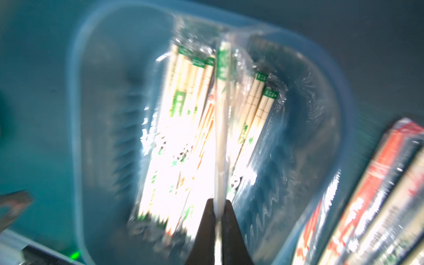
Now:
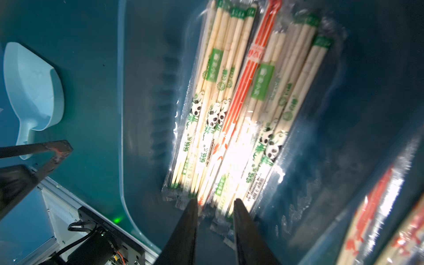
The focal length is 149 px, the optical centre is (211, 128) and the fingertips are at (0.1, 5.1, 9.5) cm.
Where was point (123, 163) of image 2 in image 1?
[81, 204]
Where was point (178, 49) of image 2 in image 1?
[141, 85]
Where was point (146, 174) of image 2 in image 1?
[110, 209]
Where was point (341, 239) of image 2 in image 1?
[293, 249]
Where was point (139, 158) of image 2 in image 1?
[101, 195]
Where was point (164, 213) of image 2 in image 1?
[132, 247]
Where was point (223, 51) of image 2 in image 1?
[186, 93]
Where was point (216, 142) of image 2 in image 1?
[183, 175]
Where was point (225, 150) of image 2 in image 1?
[192, 182]
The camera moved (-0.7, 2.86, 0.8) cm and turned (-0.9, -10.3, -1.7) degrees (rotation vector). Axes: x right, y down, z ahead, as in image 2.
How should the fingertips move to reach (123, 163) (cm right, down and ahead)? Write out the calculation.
Match in image 1: (81, 204)
Lens distortion: small
With the camera's turn undone = (81, 204) rotated by (0.9, 10.3, 1.7) degrees = (121, 189)
Disparity in y = 189 - 163 = 26 px
Pixels from centre = 189 - 128 = 61 px
Depth = (focal length * move down - pixels from centre * move ahead) / disparity = (149 * 2.86 - 61 * 0.8) / 26 = (426.14 - 48.8) / 26 = 377.34 / 26 = 14.5 cm
Right of the camera = (x - centre x) * depth / focal length = (123 - 211) * 14.5 / 149 = -8.6 cm
Down from the camera = (y - centre y) * depth / focal length = (163 - 128) * 14.5 / 149 = 3.4 cm
From the fingertips = (right, down, depth) - fingertips = (-8.6, 3.4, 14.5) - (0.1, 5.1, 9.5) = (-8.7, -1.7, 5.0) cm
Between the fingers? no
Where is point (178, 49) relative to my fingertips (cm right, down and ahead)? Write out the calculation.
Match in image 1: (141, 85)
Lens distortion: small
With the camera's turn undone = (141, 85) rotated by (0.9, 10.3, 1.7) degrees = (172, 84)
Disparity in y = 84 - 49 = 35 px
Pixels from centre = 84 - 128 = -44 px
Depth = (focal length * move down - pixels from centre * move ahead) / disparity = (149 * 2.86 - (-44) * 0.8) / 35 = (426.14 - (-35.2)) / 35 = 461.34 / 35 = 13.2 cm
Right of the camera: about -2.9 cm
Down from the camera: about -6.5 cm
From the fingertips = (right, down, depth) - fingertips = (-2.9, -6.5, 13.2) - (0.1, 5.1, 9.5) = (-3.0, -11.6, 3.7) cm
Between the fingers? no
